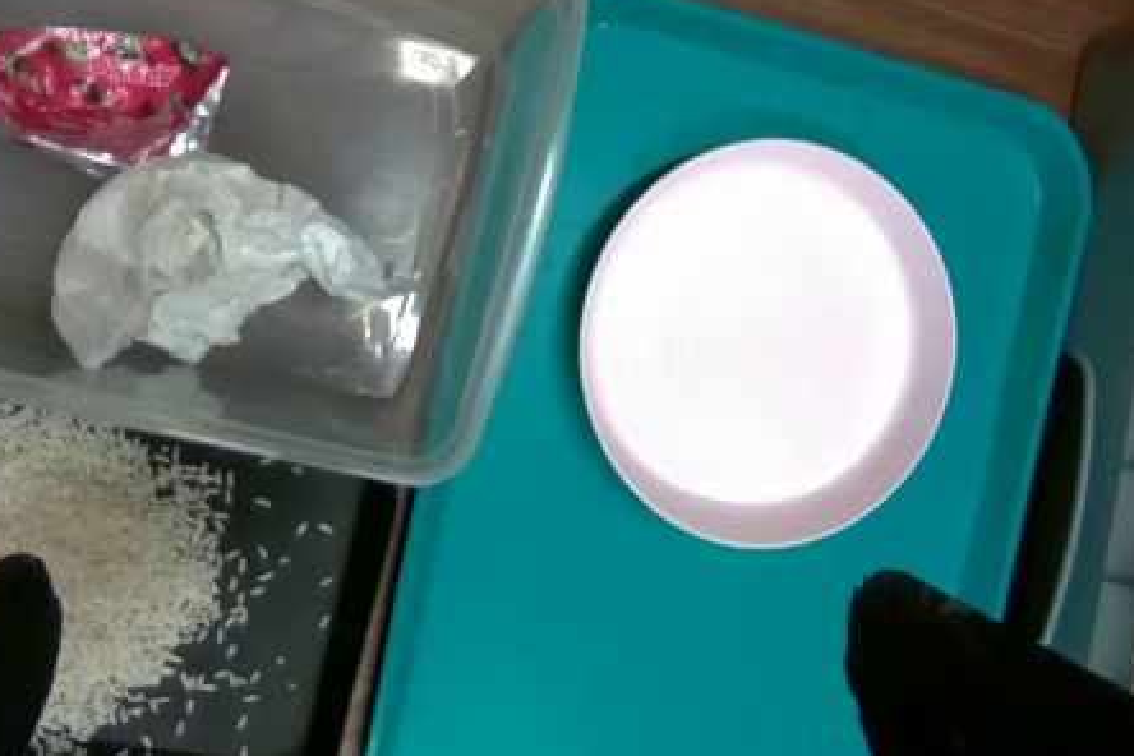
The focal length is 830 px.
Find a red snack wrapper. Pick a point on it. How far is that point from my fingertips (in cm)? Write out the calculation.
Where the fingertips would meet: pixel (450, 602), depth ≈ 9.5 cm
Red snack wrapper: pixel (105, 98), depth ≈ 32.7 cm
Forward = object depth - fingertip depth = 32.7 - 9.5 = 23.2 cm
Right of the fingertips ≈ -13.9 cm
Down from the fingertips ≈ -11.7 cm
Straight-line distance = √(forward² + right² + down²) = √(23.2² + (-13.9)² + (-11.7)²) = 29.5 cm
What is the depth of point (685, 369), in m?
0.390
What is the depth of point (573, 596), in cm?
38.8
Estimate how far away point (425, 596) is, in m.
0.375
